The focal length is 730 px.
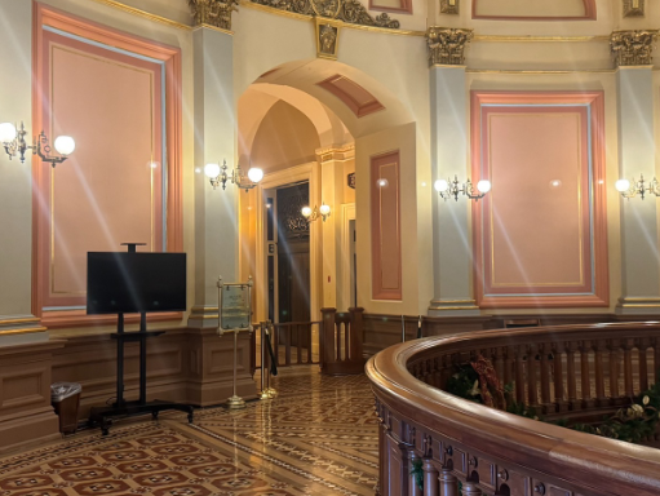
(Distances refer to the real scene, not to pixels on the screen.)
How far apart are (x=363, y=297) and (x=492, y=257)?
7.12 feet

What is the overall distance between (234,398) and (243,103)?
8.19m

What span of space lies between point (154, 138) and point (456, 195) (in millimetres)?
4483

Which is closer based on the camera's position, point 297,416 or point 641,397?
point 641,397

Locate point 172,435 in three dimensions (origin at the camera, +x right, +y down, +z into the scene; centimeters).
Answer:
(-143, 170, 657)

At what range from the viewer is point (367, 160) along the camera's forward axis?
11.6 meters

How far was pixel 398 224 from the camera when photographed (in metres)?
10.8

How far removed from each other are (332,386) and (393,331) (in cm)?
162

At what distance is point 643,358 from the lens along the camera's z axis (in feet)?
21.4

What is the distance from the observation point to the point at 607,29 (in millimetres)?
10818

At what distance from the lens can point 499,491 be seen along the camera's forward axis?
2.06m

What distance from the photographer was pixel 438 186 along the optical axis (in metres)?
10.3

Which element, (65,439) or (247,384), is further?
(247,384)

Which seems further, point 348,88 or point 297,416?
point 348,88

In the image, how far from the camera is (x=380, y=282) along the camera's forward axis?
37.0 ft

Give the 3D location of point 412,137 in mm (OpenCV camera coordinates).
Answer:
(1173, -1577, 10491)

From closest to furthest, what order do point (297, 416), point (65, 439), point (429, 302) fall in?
1. point (65, 439)
2. point (297, 416)
3. point (429, 302)

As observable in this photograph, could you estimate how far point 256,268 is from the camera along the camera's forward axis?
16.3 metres

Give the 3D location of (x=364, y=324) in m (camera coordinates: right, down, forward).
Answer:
(0.53, 1.19, 11.41)

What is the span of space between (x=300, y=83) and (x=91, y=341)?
5.23 metres

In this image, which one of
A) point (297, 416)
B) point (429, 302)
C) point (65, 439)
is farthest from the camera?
point (429, 302)

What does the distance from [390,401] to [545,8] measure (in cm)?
951

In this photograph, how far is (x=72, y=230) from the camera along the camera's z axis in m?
7.04
